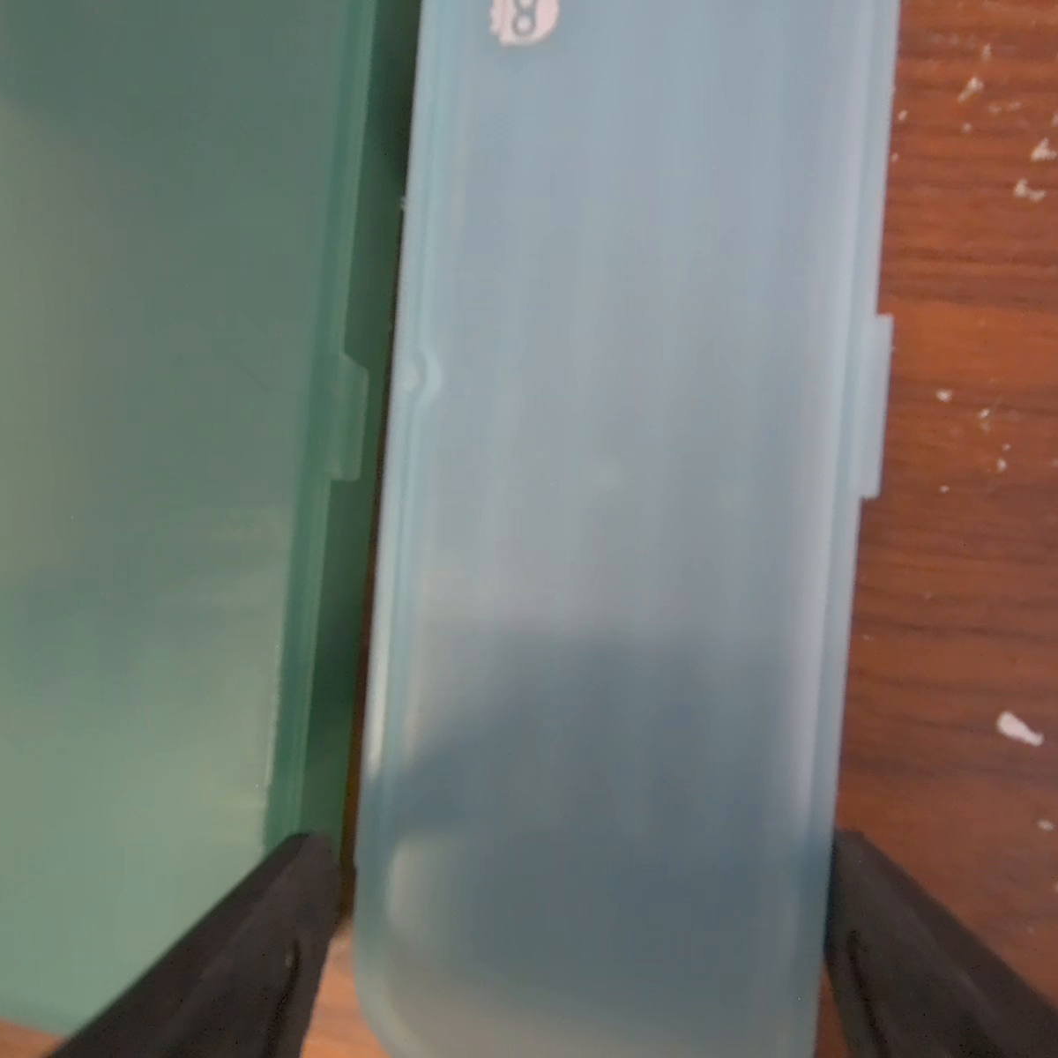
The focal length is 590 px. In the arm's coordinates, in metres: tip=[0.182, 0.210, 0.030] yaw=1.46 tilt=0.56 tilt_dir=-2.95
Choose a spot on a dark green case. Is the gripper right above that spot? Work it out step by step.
Dark green case: pixel (183, 185)
Going straight down, the gripper lands at: (549, 869)
Error right in the image: about -0.063 m
Error up in the image: about 0.108 m
Image right, in the arm's axes = (cos(yaw), sin(yaw)) = (cos(1.46), sin(1.46)) = (0.111, 0.994)
Image up, in the arm's axes = (-sin(yaw), cos(yaw)) = (-0.994, 0.111)
Move = error right * image right + error up * image up = -0.063 * (0.111, 0.994) + 0.108 * (-0.994, 0.111) = (-0.114, -0.051) m
Target = tip + move = (0.182, 0.210) + (-0.114, -0.051) = (0.068, 0.159) m
Length of the move = sqrt((-0.114)^2 + (-0.051)^2) = 0.125 m
Lined up (within 0.02 m)? 0.125 >= 0.02, so no
